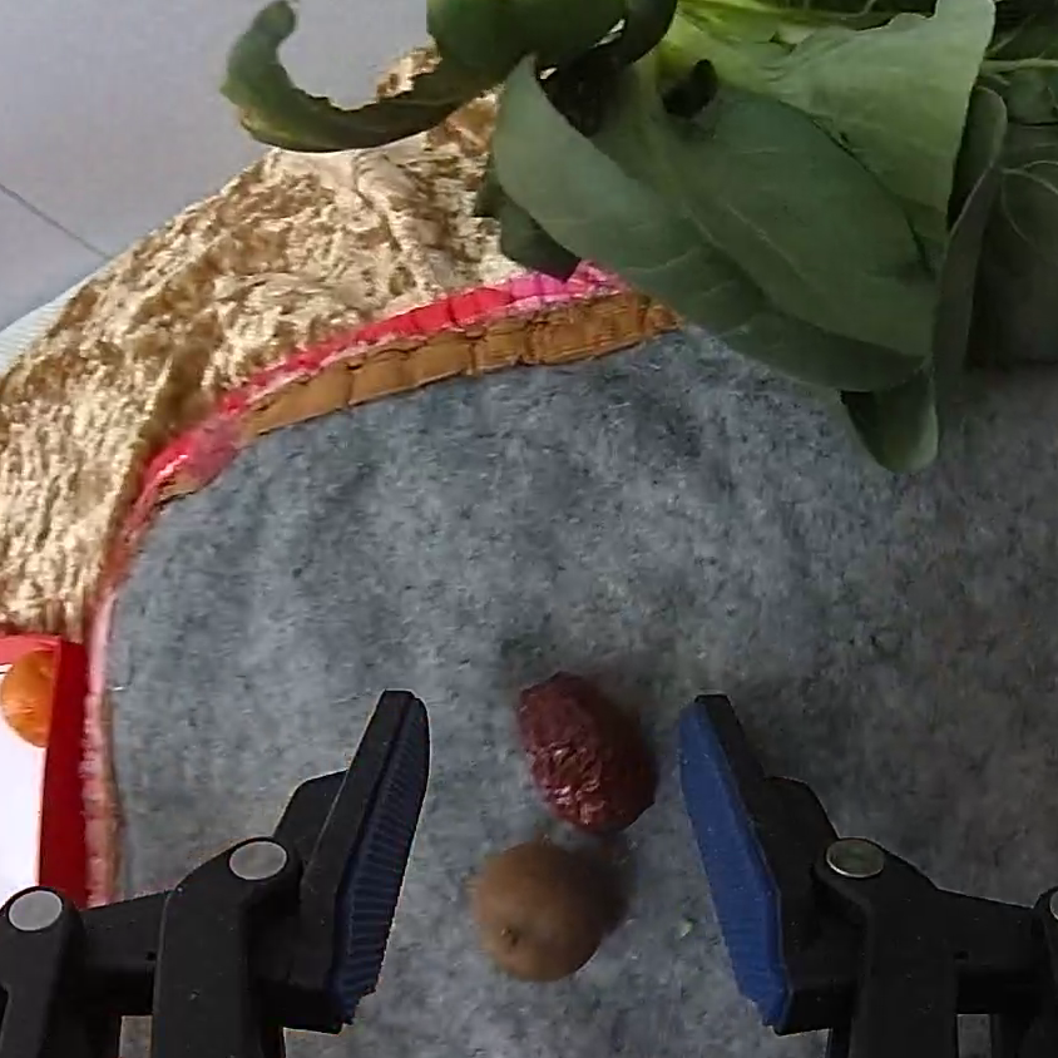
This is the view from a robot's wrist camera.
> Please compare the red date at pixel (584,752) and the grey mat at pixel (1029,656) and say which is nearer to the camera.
the grey mat
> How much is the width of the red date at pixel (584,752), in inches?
0.9in
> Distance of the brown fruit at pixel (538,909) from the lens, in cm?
12.0cm
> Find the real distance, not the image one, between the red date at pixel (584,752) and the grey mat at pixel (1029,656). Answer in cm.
7.5cm
